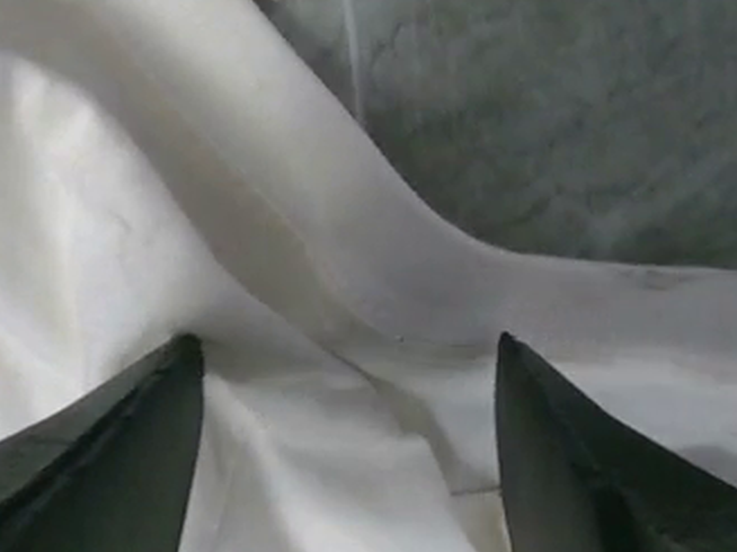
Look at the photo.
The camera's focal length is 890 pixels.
lateral correction for the white cloth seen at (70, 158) ... Left.
the white cloth along-axis distance ahead of gripper ... 2.3 centimeters.
